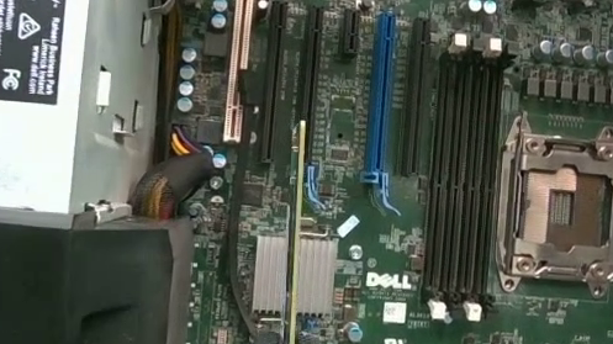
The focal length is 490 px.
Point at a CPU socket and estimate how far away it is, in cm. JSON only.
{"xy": [561, 188], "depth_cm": 28.4}
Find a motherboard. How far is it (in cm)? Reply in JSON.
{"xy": [465, 99], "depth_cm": 28.0}
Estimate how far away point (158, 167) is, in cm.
20.6
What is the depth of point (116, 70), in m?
0.17
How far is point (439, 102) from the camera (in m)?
0.28
